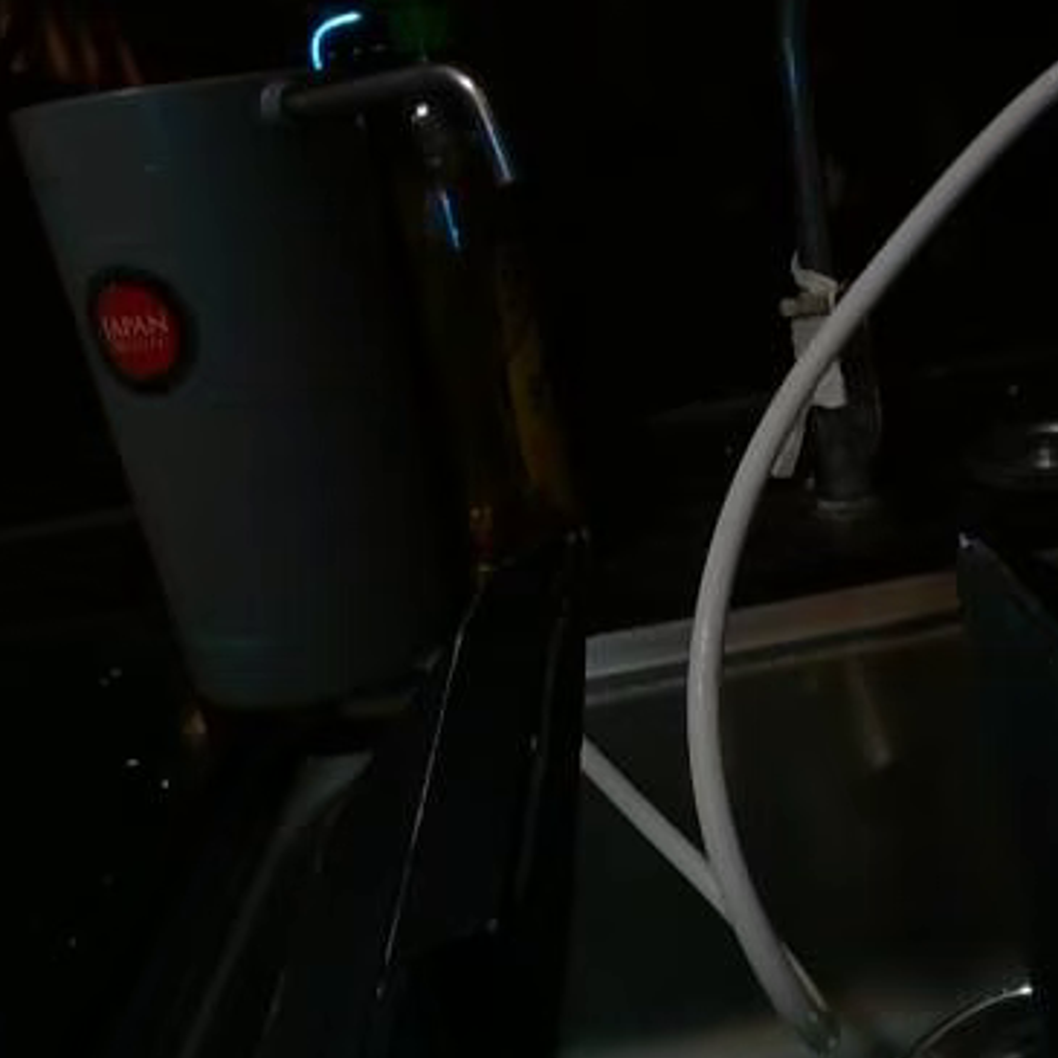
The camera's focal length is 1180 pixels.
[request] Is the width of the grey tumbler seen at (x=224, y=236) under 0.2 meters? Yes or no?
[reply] yes
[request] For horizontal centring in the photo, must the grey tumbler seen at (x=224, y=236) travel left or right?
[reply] right
